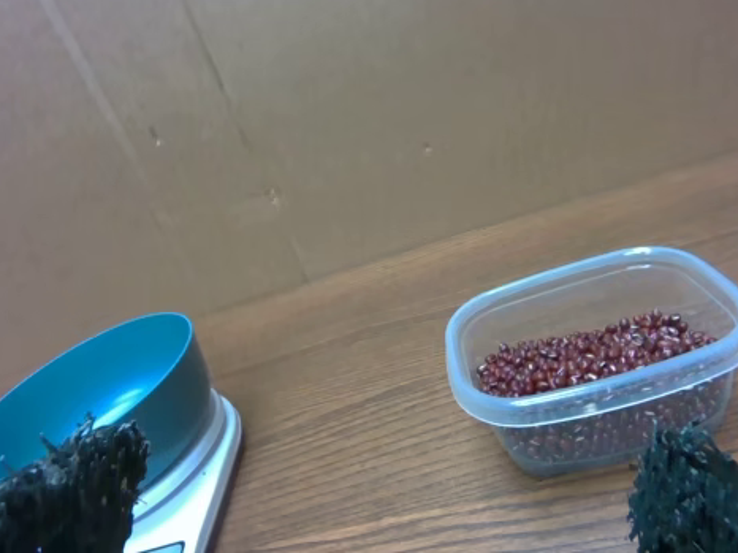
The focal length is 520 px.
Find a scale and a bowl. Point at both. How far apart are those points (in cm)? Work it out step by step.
Scale: at (176, 511), depth ≈ 33.8 cm
Bowl: at (582, 427), depth ≈ 25.9 cm
Gap across the image ≈ 25.3 cm
Depth gap = 33.8 − 25.9 = 7.9 cm
Distance = √(gap across the image² + depth gap²) = √(25.3² + 7.9²) = 26.5 cm
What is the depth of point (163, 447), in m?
0.337
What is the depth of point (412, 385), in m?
0.408
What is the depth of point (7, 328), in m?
0.692
